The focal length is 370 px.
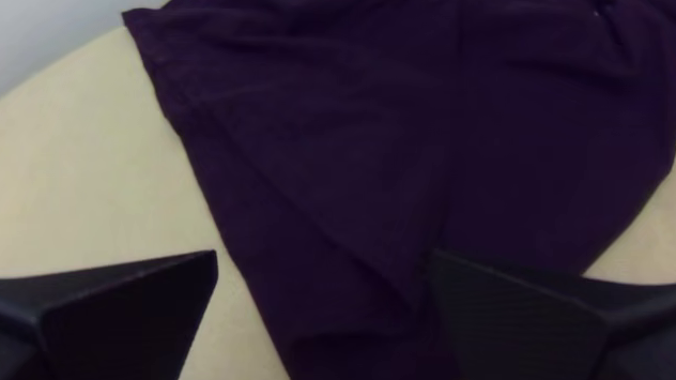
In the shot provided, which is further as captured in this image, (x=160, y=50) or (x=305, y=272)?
(x=160, y=50)

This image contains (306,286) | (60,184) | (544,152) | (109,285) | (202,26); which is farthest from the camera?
(202,26)

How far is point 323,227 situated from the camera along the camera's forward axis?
188 mm

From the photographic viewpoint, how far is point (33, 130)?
279 millimetres

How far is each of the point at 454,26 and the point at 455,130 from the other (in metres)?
0.103

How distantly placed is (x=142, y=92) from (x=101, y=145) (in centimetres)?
6.2

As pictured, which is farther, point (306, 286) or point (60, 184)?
point (60, 184)

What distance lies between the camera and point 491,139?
0.696 ft

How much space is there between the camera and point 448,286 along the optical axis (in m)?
0.098

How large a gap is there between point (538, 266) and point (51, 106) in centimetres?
44.1

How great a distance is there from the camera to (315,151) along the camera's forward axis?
21.7cm

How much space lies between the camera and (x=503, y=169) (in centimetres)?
19.8

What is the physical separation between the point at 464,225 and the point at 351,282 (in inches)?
2.55

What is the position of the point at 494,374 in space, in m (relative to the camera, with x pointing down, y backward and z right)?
(0.043, -0.073, 0.037)

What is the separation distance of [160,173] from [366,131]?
0.138 meters

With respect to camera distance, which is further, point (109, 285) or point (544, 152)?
point (544, 152)

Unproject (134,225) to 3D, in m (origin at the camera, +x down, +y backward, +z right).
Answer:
(0.024, -0.205, -0.127)

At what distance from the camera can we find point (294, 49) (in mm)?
273

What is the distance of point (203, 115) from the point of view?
0.802 ft

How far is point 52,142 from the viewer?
0.262 meters

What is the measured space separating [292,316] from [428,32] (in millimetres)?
228

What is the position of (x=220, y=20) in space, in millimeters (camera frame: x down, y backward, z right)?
(-151, -295, -104)

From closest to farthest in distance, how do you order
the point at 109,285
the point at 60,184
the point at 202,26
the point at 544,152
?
the point at 109,285 < the point at 544,152 < the point at 60,184 < the point at 202,26
